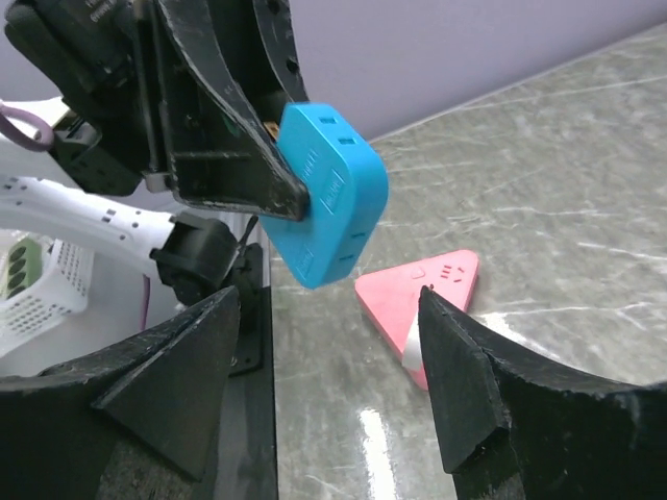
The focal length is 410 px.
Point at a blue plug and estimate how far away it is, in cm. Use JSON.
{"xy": [341, 171], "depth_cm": 13.9}
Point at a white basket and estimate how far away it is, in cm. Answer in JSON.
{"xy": [58, 296], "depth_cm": 62.0}
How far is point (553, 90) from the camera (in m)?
0.598
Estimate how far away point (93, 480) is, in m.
0.068
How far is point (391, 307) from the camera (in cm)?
42.1
